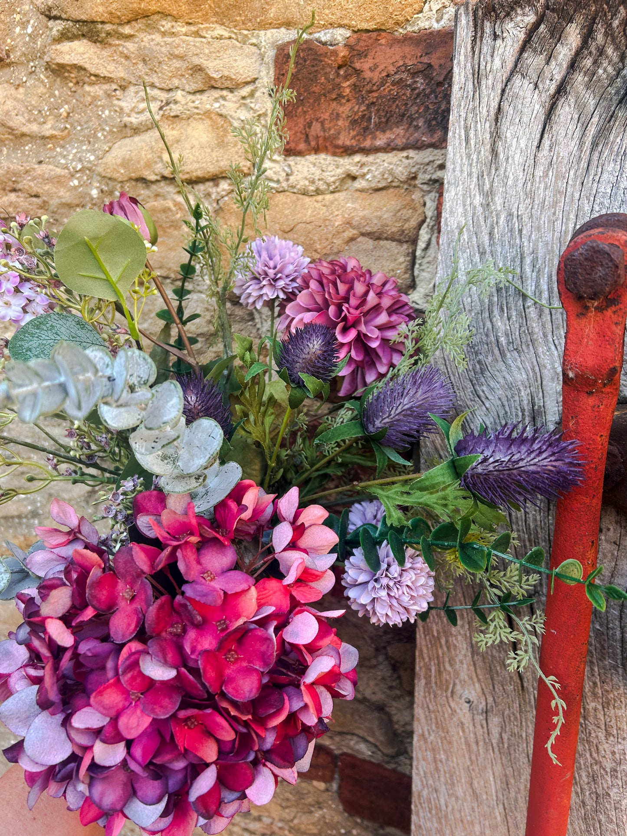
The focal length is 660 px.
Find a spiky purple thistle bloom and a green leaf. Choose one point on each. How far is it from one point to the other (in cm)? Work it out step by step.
Spiky purple thistle bloom: pixel (520, 464), depth ≈ 43.7 cm
Green leaf: pixel (50, 334), depth ≈ 42.7 cm
Offset across the image ≈ 31.6 cm
Depth offset = 43.7 - 42.7 = 1.0 cm
Total distance = √(offset across the image² + depth offset²) = √(31.6² + 1.0²) = 31.6 cm
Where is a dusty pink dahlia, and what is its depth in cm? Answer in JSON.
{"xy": [353, 316], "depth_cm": 54.1}
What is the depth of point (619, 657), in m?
0.54
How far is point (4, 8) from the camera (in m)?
0.65
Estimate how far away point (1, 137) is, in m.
0.68
